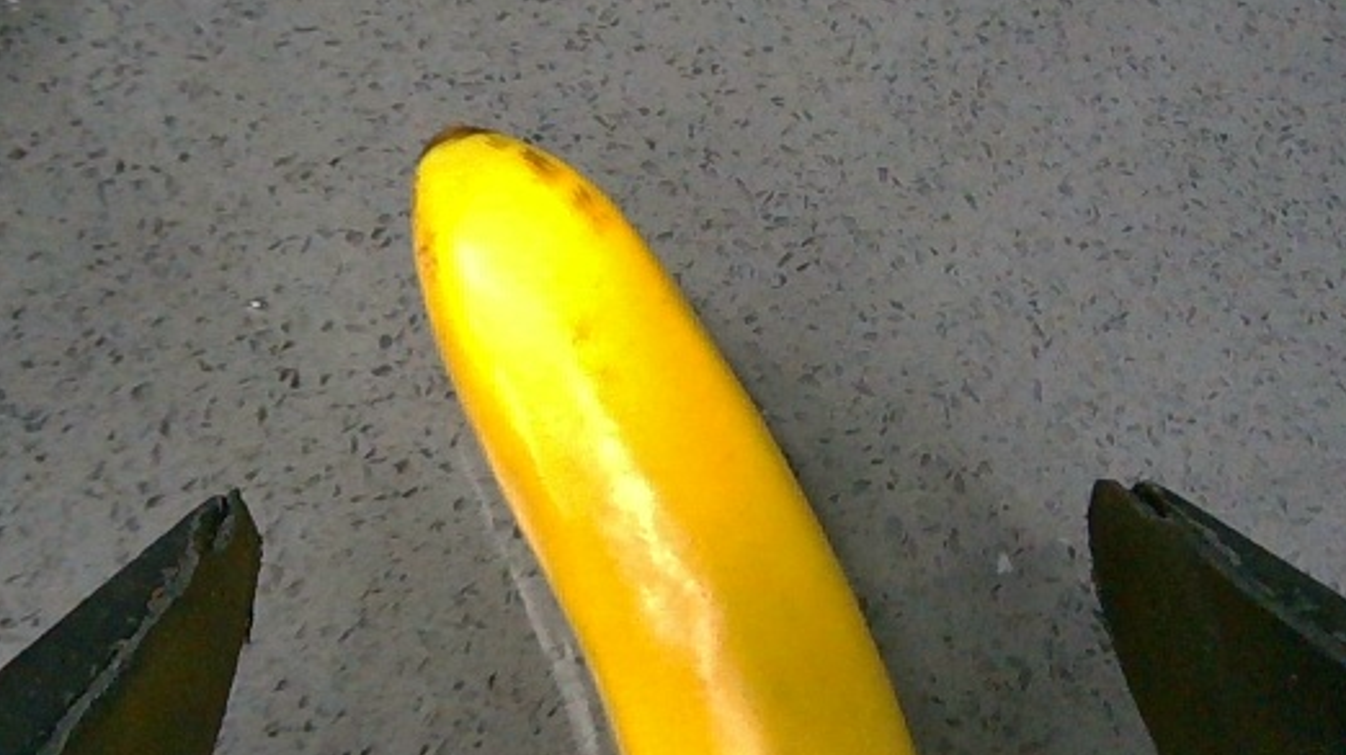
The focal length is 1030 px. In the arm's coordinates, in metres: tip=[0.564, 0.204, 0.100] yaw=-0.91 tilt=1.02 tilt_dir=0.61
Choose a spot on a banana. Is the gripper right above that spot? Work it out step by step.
Banana: at (674, 539)
Spot straight below the gripper: (601, 581)
Error right in the picture ≈ 0.008 m
Error up in the picture ≈ 0.004 m
Picture right, in the arm's axes = (cos(yaw), sin(yaw)) = (cos(-0.91), sin(-0.91)) = (0.614, -0.790)
Picture up, in the arm's axes = (-sin(yaw), cos(yaw)) = (0.790, 0.614)
Move = error right × picture right + error up × picture up = 0.008 × (0.614, -0.790) + 0.004 × (0.790, 0.614) = (0.008, -0.004) m
Target = tip + move = (0.564, 0.204) + (0.008, -0.004) = (0.572, 0.200) m
Distance to move = √(0.008² + (-0.004)²) = 0.009 m
Lined up (within 0.02 m)? 0.009 < 0.02, so yes
